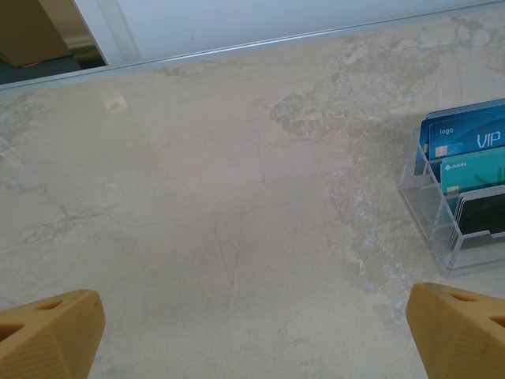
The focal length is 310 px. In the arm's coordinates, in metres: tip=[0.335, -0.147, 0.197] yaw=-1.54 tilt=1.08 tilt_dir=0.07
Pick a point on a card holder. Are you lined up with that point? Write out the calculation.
Card holder: pixel (479, 250)
Going straight down, the gripper lands at: (267, 364)
Gap right in the image ~ 0.189 m
Gap up in the image ~ 0.085 m
Image right, in the arm's axes = (cos(yaw), sin(yaw)) = (cos(-1.54), sin(-1.54)) = (0.031, -1.000)
Image up, in the arm's axes = (-sin(yaw), cos(yaw)) = (1.000, 0.031)
Move = gap right * image right + gap up * image up = 0.189 * (0.031, -1.000) + 0.085 * (1.000, 0.031) = (0.091, -0.186) m
Target = tip + move = (0.335, -0.147) + (0.091, -0.186) = (0.426, -0.333) m
Distance to move = sqrt(0.091**2 + (-0.186)**2) = 0.207 m
Lined up (within 0.02 m)? 0.207 >= 0.02, so no
